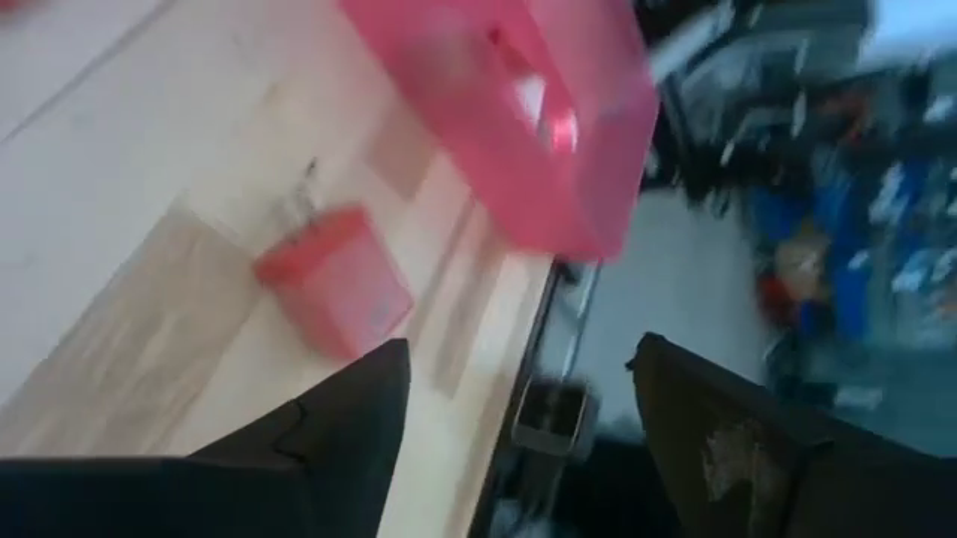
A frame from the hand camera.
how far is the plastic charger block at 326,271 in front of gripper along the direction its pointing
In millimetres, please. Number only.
90
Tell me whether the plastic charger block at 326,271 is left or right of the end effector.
left
